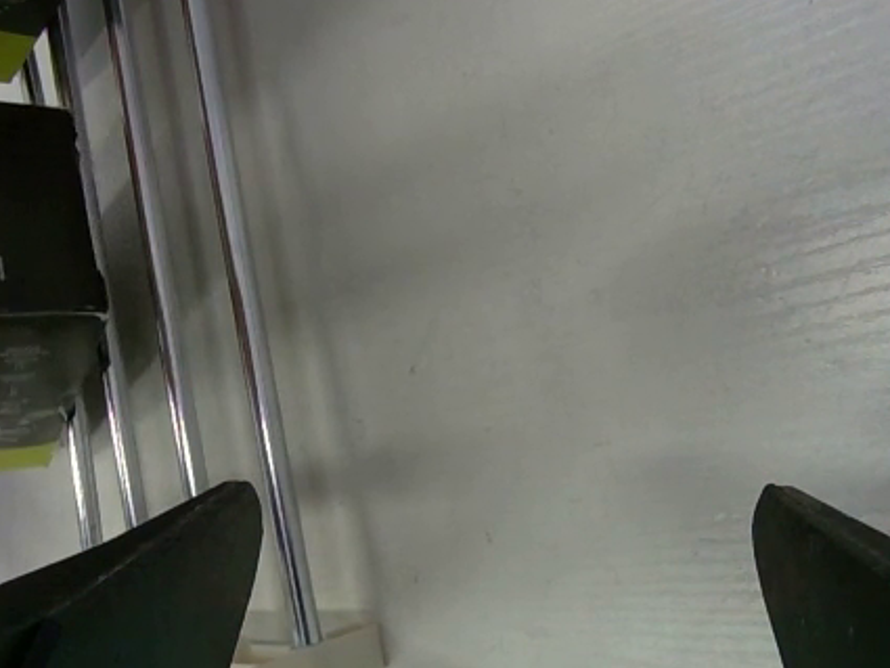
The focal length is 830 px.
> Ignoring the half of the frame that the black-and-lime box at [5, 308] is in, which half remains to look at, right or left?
Right.
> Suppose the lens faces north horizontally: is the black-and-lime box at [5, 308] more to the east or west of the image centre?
West.
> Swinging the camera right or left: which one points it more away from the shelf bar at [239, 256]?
Right.
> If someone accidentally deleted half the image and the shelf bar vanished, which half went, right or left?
Left.
